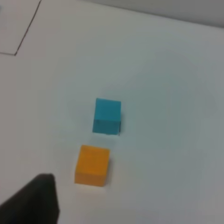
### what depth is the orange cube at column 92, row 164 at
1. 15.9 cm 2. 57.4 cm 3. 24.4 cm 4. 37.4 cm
4. 37.4 cm

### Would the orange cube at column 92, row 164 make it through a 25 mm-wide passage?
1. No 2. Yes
1. No

